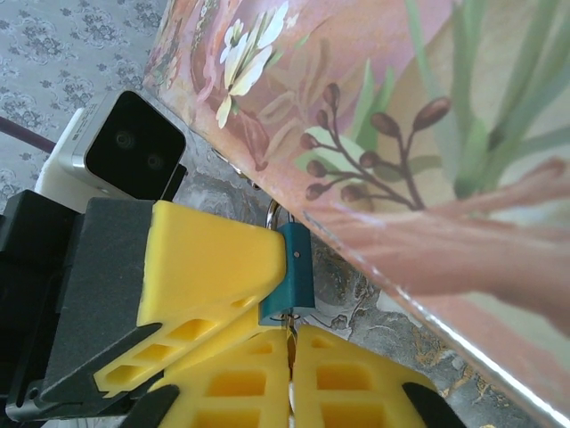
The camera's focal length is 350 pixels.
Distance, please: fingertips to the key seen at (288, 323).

0.7 cm

